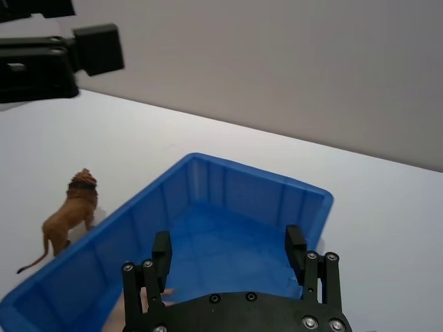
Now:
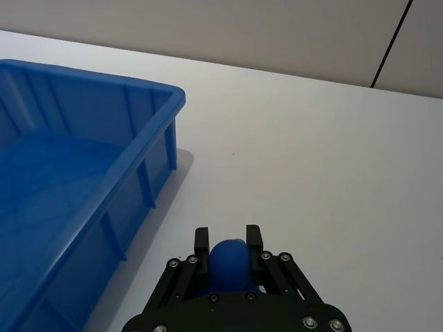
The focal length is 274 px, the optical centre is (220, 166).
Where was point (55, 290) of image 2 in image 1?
out of view
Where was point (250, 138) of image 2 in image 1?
[373, 230]
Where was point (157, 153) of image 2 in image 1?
hidden
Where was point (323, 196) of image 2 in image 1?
out of view
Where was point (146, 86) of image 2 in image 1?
[301, 188]
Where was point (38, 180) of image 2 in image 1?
[207, 244]
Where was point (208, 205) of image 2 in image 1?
[342, 290]
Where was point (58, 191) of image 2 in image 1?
[223, 257]
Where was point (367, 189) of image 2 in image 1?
out of view
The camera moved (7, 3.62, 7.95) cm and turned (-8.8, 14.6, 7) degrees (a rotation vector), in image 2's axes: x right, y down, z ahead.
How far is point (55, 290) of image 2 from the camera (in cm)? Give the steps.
In image 1: out of view, so can't triangulate
Estimated depth ≈ 12.0 cm
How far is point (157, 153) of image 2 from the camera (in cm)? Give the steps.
In image 1: hidden, so can't triangulate
Estimated depth ≈ 20.9 cm
